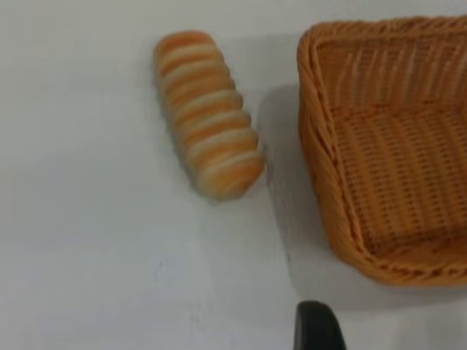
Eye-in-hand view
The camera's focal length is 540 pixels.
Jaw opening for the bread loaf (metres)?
0.061 meters.
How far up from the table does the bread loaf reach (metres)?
0.041 meters.
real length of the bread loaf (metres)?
0.147 meters.
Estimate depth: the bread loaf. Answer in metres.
0.416 meters.
